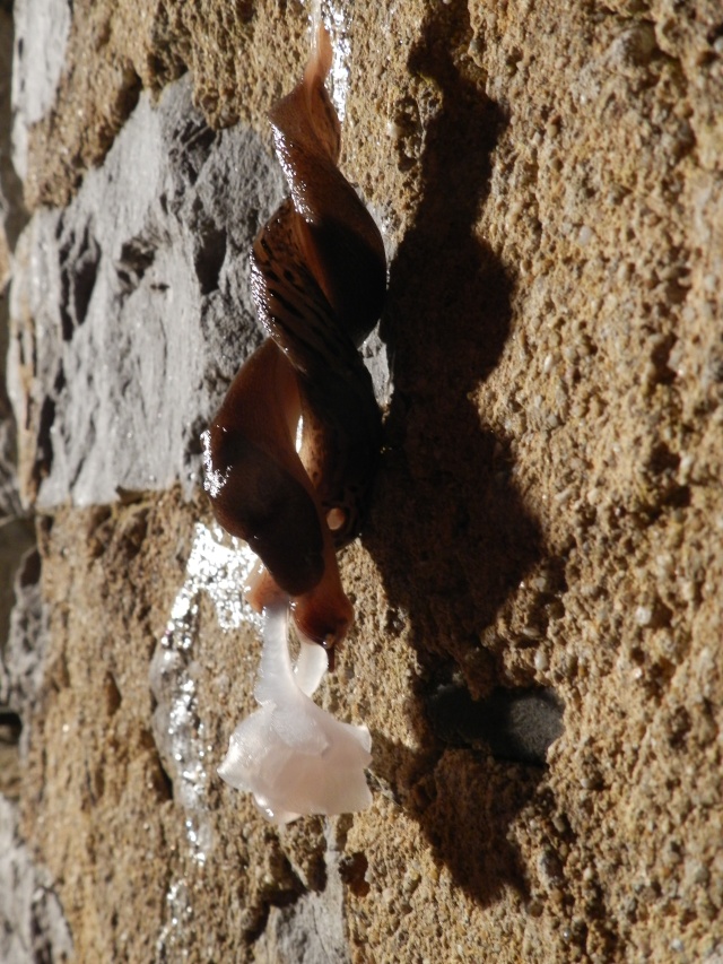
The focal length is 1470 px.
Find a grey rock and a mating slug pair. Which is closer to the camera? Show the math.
Grey rock: at (137, 305), depth ≈ 32.6 cm
Mating slug pair: at (303, 374), depth ≈ 22.9 cm
Depths: 22.9 < 32.6
Answer: mating slug pair
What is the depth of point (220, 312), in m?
0.28
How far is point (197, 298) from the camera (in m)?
0.29
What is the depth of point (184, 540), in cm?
29.7
